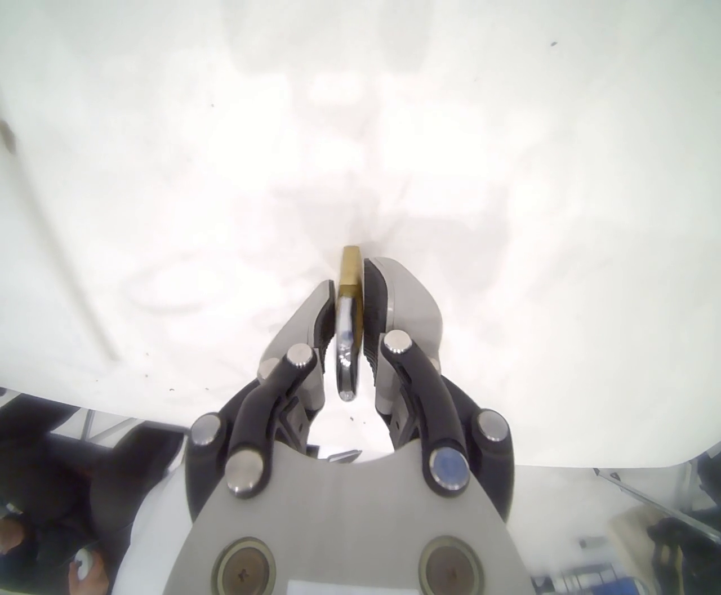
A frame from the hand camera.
depth to the silver shackle seen at x=345, y=360: 101 millimetres.
est. distance the lock seen at x=350, y=264 to the silver shackle seen at x=345, y=360: 41 millimetres.
the point at x=153, y=419 / the point at x=263, y=436 distance: 255 millimetres.
the lock seen at x=350, y=264 observed depth: 118 millimetres.
depth of the point at x=396, y=282: 102 millimetres.
